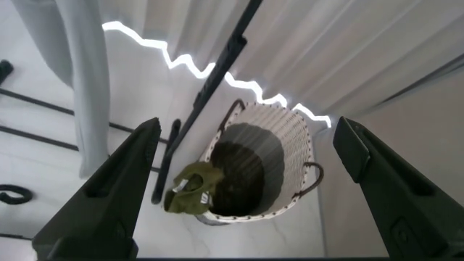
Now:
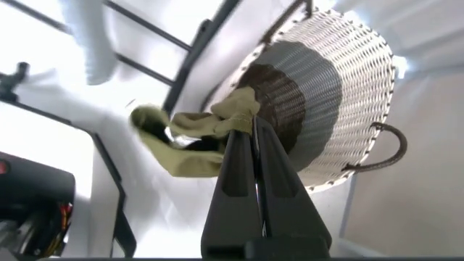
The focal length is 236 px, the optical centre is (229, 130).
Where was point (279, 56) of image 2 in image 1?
[234, 135]
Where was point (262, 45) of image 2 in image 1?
[220, 131]
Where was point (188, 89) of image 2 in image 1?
[173, 171]
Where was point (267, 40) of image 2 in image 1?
[222, 128]
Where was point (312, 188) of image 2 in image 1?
[274, 213]
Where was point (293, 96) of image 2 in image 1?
[252, 160]
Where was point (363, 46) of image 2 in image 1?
[284, 117]
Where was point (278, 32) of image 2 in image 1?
[228, 122]
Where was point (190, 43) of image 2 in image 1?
[168, 138]
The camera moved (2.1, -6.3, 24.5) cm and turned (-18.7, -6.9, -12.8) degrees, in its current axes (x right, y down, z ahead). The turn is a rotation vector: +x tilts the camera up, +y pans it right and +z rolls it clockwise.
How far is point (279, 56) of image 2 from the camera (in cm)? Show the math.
Same point in image 1: (234, 135)
Lens distortion: small
Corrected for the turn = (234, 135) rotated by (18.7, 6.9, 12.8) degrees = (271, 60)
Shift in x = 271 - 279 = -8 px, too small to triangulate
Estimated depth ≈ 70.6 cm
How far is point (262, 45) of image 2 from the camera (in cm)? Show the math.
Same point in image 1: (220, 131)
Lens distortion: small
Corrected for the turn = (220, 131) rotated by (18.7, 6.9, 12.8) degrees = (258, 53)
Shift in y = 53 - 45 = 8 px, too small to triangulate
Estimated depth ≈ 42.8 cm
